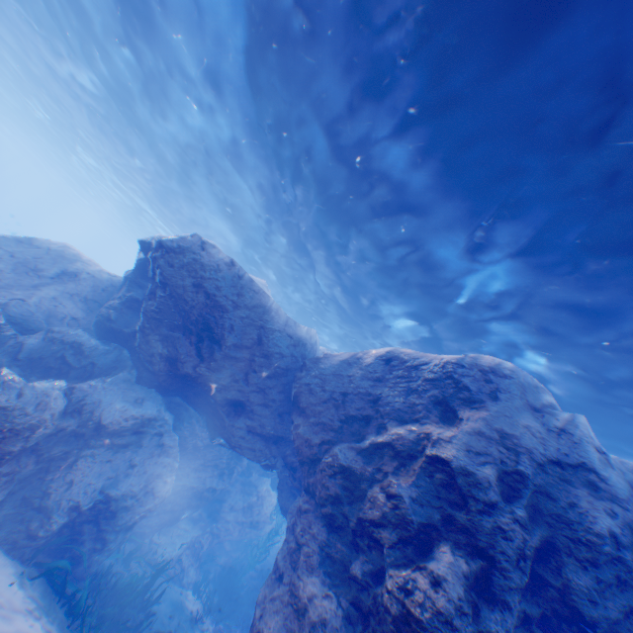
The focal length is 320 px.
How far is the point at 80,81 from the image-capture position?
16.4 m

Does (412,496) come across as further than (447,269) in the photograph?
No

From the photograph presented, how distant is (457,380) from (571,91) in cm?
503

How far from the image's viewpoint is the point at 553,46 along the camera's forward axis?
4.61 metres

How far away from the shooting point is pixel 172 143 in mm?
15023

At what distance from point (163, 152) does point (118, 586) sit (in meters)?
17.8

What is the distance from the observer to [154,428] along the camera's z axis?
27.6ft

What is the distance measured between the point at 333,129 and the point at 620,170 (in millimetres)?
6024

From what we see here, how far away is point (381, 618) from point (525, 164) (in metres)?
7.78

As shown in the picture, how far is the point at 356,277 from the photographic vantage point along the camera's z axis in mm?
13430

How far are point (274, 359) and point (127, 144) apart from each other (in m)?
18.8

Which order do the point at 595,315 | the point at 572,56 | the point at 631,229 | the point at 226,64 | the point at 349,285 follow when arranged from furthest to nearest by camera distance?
1. the point at 349,285
2. the point at 226,64
3. the point at 595,315
4. the point at 631,229
5. the point at 572,56

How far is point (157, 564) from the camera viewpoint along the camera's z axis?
31.5 ft

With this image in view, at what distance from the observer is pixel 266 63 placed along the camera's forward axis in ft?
26.5

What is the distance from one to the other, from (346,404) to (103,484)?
596 cm

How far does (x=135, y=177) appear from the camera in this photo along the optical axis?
23.2 m

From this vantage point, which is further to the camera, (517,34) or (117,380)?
(117,380)

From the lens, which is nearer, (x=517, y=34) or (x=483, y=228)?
(x=517, y=34)

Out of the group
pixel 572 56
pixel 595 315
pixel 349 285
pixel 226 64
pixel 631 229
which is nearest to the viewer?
pixel 572 56

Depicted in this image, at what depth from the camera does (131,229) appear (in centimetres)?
4350

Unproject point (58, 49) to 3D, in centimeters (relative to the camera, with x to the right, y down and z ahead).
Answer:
(-1238, -1280, 1520)

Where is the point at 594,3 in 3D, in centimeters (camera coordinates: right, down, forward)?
(358, -403, 407)

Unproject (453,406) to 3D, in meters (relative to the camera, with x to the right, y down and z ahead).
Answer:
(2.62, 1.71, 6.05)
